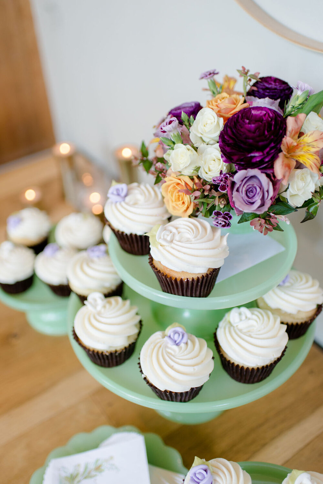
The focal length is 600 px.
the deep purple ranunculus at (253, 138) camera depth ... 53.6 centimetres.
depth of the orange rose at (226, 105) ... 59.2 centimetres.
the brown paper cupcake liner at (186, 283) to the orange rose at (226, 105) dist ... 18.4 centimetres.
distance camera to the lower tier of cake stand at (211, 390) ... 66.6 centimetres.
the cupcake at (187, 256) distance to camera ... 59.4 centimetres.
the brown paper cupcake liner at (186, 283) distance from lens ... 61.3 centimetres.
